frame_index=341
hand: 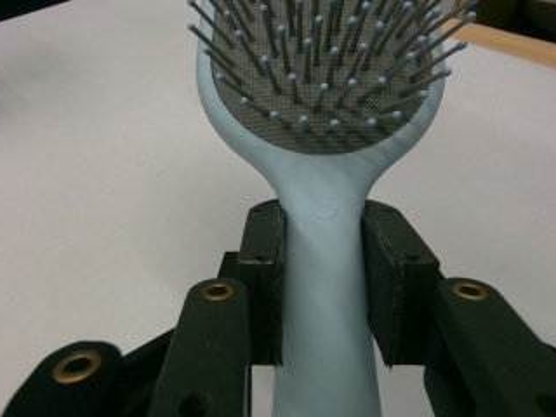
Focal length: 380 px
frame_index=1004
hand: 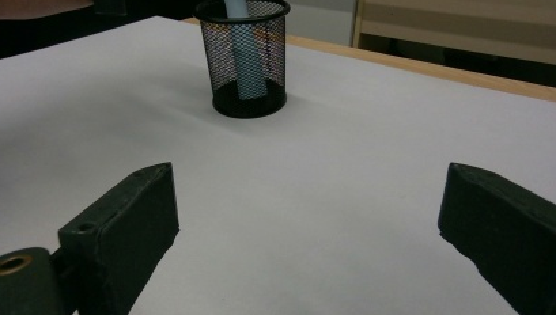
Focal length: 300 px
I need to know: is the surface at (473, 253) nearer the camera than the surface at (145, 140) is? Yep
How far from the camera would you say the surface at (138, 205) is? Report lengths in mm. 70 millimeters
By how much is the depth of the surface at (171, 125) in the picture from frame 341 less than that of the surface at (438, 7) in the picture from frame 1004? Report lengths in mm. 899 millimeters
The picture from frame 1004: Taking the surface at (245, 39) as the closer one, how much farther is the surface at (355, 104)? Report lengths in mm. 65 millimeters
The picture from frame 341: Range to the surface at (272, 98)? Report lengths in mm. 93 millimeters
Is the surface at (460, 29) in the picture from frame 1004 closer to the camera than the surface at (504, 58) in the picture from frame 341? Nope
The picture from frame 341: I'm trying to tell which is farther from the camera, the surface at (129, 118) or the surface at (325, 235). The surface at (129, 118)
